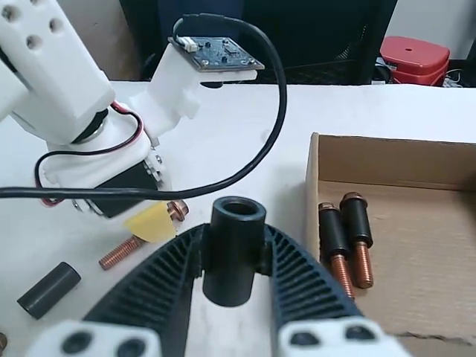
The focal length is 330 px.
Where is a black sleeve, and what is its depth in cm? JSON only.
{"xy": [234, 257], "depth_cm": 12.6}
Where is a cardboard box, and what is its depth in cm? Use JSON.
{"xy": [416, 160], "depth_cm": 28.8}
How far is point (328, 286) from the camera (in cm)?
9.5
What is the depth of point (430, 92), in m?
0.463
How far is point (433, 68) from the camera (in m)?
1.658
